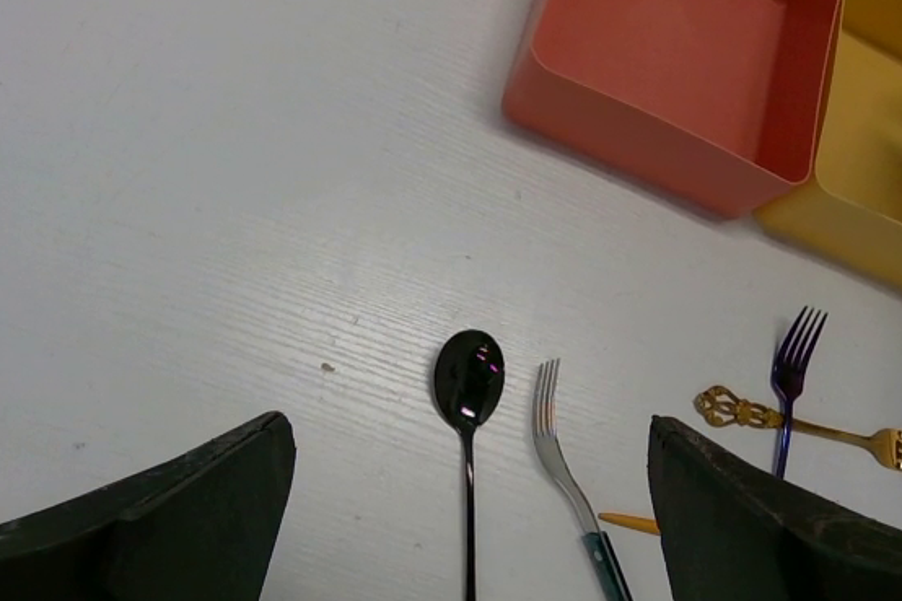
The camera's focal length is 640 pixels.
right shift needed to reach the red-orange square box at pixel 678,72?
yes
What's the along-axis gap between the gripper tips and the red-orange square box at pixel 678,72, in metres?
Approx. 0.346 m.
